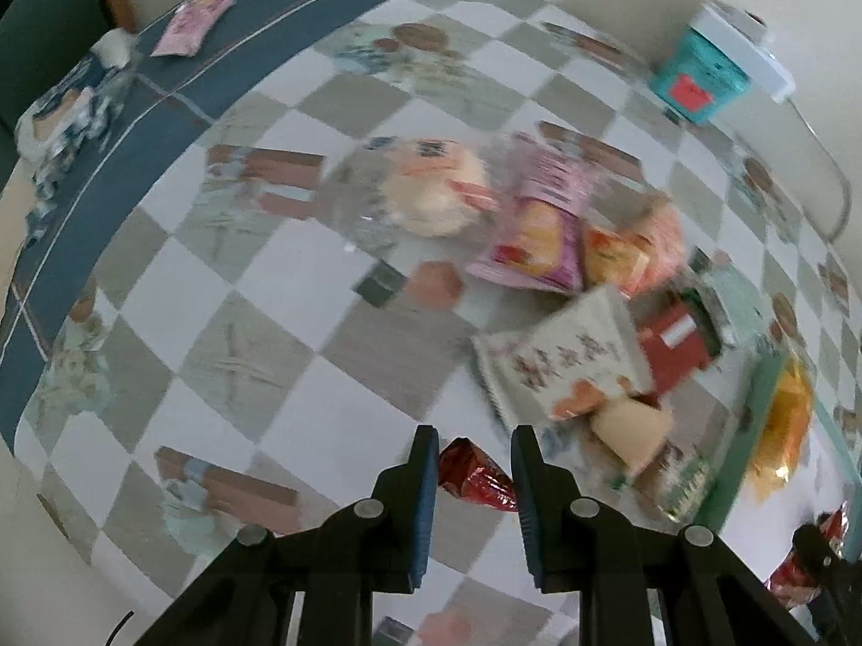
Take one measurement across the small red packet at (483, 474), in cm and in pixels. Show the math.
Physical size ≈ 1.7 cm
Opposite edges: (463, 500), (494, 461)
Size in the image = sqrt((494 - 463)^2 + (500 - 461)^2) = 50 px
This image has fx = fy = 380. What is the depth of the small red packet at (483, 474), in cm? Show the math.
Depth = focal length * physical size / size in the image = 380 * 1.7 / 50 = 12.9 cm
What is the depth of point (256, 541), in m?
0.061
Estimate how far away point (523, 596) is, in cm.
18.8
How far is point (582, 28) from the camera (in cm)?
30.9
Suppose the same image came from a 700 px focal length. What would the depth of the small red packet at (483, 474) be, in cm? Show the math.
Depth = focal length * physical size / size in the image = 700 * 1.7 / 50 = 23.8 cm
